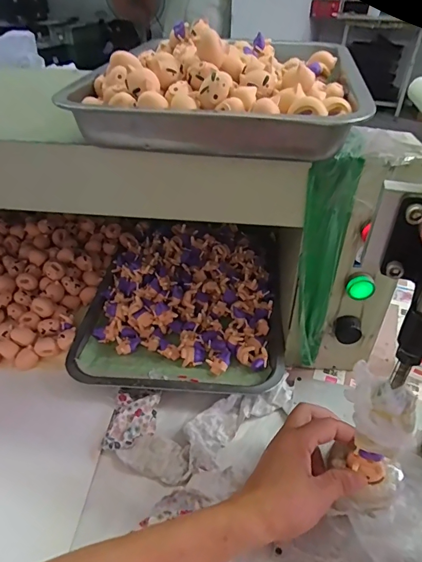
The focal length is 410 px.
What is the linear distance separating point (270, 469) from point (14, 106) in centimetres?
156.3

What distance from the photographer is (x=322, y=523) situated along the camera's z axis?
1.235 ft

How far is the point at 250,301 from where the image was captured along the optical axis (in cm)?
57.3

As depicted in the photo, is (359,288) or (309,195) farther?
(359,288)

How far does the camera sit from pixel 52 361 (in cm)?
52.5

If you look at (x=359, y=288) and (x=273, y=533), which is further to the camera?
(x=359, y=288)

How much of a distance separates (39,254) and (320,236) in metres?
0.42

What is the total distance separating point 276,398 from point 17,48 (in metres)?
1.42

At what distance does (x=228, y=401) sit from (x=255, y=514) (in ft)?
0.57

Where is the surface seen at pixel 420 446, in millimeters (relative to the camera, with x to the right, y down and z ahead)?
(223, 176, 434)

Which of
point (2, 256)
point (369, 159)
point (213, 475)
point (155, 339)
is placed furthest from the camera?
point (2, 256)

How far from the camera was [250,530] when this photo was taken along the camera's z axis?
0.31 metres

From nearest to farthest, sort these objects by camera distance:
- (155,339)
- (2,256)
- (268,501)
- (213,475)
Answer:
(268,501), (213,475), (155,339), (2,256)

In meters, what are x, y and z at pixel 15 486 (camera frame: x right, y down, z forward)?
(-0.210, 0.220, 0.437)

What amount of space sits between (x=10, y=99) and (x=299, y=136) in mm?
1461

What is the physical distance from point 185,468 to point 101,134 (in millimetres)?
327

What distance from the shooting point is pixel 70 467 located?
0.45 m

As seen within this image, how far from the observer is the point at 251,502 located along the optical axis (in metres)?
0.32

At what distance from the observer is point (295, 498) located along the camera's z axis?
31.7 centimetres

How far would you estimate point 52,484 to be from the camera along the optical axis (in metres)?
0.44

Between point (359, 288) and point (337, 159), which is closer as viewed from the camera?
point (337, 159)

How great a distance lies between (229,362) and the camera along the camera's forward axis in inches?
19.85

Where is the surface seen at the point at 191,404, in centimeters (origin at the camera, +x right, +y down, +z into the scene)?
(-2.3, 14.4, 47.8)
